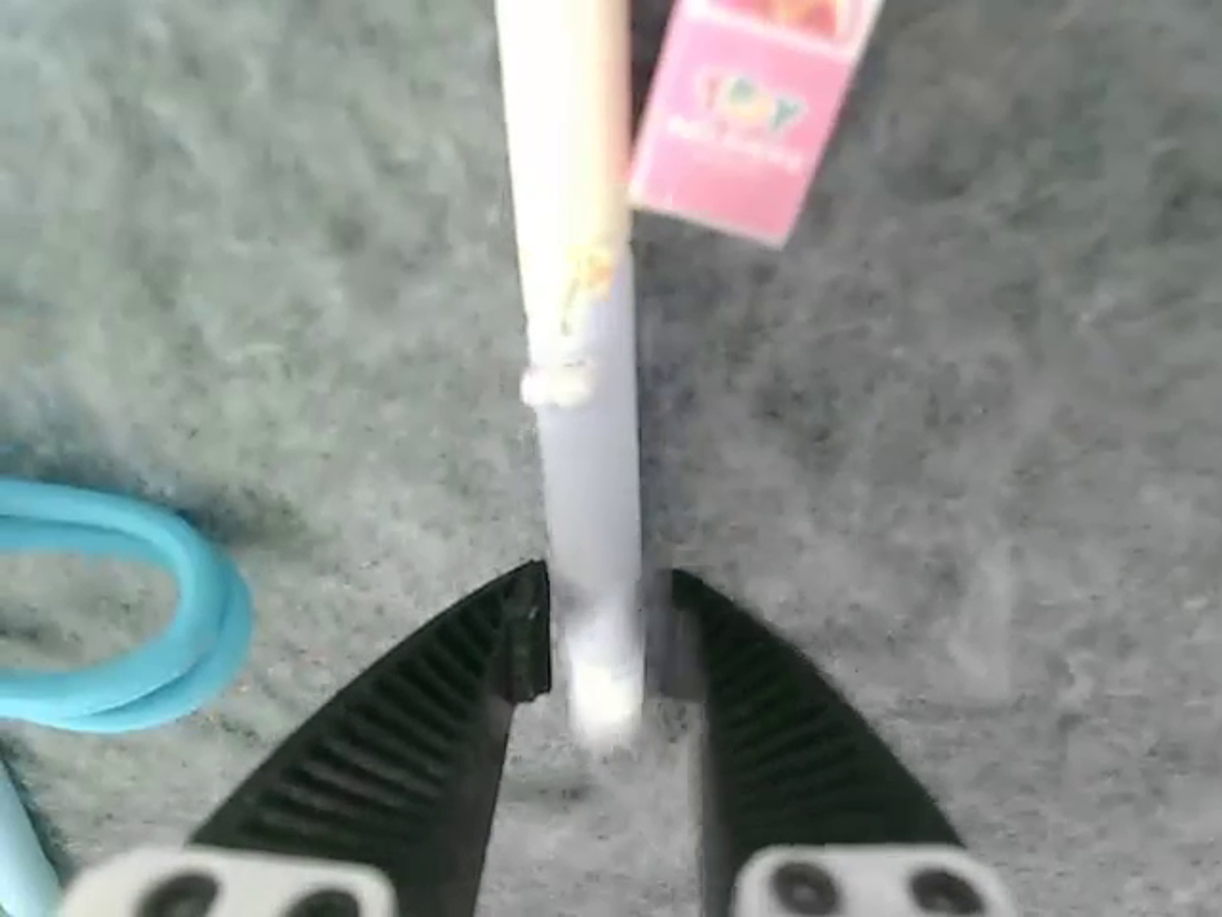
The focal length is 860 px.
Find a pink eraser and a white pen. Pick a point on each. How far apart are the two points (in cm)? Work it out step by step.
Pink eraser: at (757, 85), depth ≈ 7.8 cm
White pen: at (571, 285), depth ≈ 9.6 cm
Offset in the image plane ≈ 2.3 cm
Depth offset = 9.6 - 7.8 = 1.8 cm
Straight-line distance = √(offset in the image plane² + depth offset²) = √(2.3² + 1.8²) = 2.9 cm
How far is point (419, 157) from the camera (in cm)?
9.8
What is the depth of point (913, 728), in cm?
14.4
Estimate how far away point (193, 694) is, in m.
0.122
